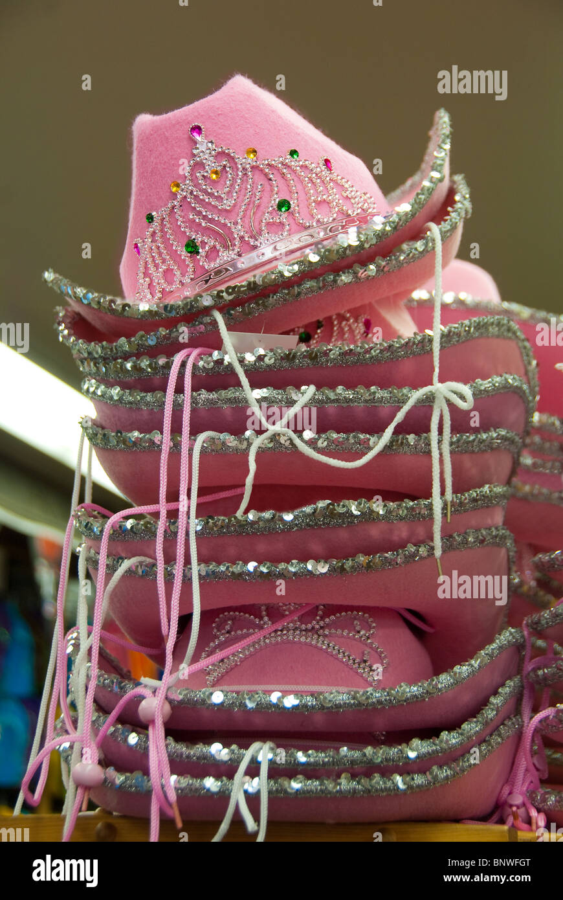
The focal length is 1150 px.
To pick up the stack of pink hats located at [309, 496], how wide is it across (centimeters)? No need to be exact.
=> 33 centimeters
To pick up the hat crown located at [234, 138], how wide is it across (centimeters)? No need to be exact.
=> 16 centimeters
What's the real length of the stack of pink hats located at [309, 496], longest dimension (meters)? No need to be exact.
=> 0.50 meters
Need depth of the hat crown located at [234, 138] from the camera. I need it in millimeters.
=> 813 millimeters
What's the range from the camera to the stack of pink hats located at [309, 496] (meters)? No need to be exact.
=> 0.80 meters
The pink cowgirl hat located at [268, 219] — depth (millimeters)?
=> 793 millimeters
